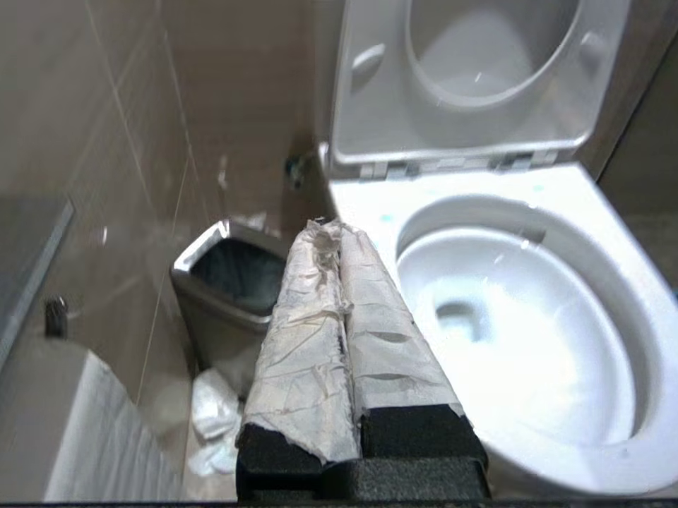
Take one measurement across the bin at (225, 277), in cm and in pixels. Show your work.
True size: about 30.0 cm
Opposite edges: (199, 366), (241, 225)
Size in the image = sqrt((241 - 199)^2 + (366 - 225)^2) = 147 px
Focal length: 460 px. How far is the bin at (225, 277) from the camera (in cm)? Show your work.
Depth = focal length * true size / size in the image = 460 * 30.0 / 147 = 93.9 cm
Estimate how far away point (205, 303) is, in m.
0.743
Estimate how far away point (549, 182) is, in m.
0.701
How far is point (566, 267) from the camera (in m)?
0.670
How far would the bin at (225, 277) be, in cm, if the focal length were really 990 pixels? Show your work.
Depth = focal length * true size / size in the image = 990 * 30.0 / 147 = 202.0 cm
